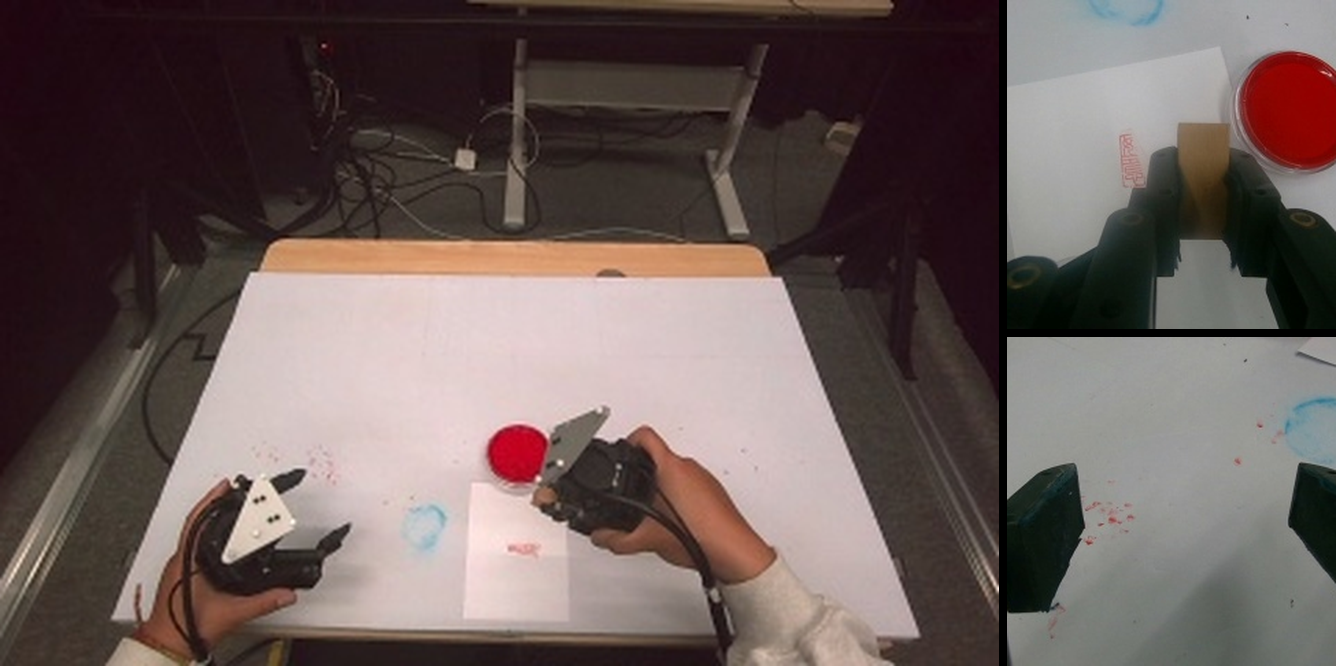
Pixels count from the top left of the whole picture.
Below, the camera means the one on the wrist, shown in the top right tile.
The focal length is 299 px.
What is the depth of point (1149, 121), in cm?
18.3
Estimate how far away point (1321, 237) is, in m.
0.066
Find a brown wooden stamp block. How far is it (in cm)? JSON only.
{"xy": [1202, 165], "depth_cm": 9.1}
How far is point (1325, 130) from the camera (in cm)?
18.5
